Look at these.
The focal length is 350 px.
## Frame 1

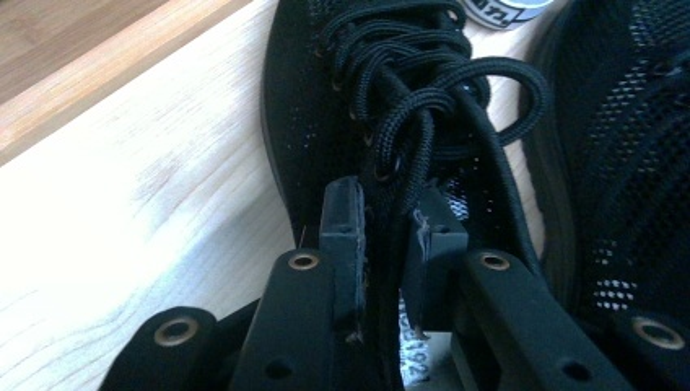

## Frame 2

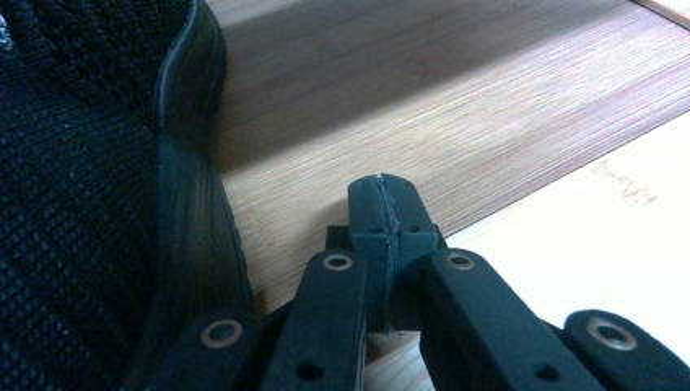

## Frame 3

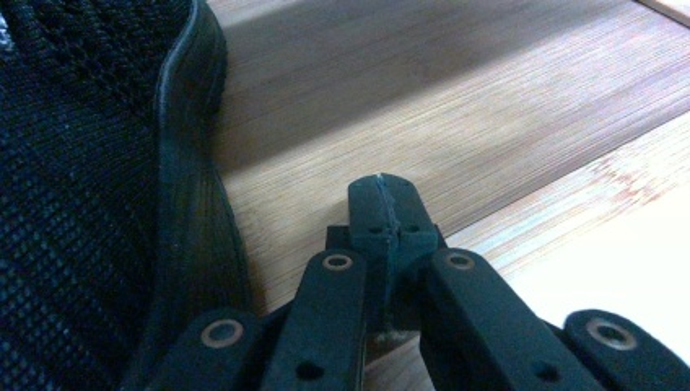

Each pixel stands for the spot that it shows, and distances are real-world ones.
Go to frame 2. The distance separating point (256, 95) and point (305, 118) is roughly 2.7 centimetres.
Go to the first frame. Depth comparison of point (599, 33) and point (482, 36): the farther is point (482, 36).
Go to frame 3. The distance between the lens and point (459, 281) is 6.4 centimetres.
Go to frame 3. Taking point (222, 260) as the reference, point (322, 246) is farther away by 2.4 centimetres.
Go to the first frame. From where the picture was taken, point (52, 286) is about 16.7 centimetres away.
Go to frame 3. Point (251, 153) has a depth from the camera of 13.4 centimetres.
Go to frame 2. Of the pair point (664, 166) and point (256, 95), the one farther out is point (256, 95).
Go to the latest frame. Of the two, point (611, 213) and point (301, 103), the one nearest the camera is point (611, 213).
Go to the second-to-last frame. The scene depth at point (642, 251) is 10.4 centimetres.
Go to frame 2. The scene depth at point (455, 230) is 11.0 centimetres.
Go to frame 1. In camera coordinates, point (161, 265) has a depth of 17.3 centimetres.
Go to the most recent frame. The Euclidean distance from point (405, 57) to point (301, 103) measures 5.2 centimetres.
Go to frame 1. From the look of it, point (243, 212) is 18.3 centimetres from the camera.
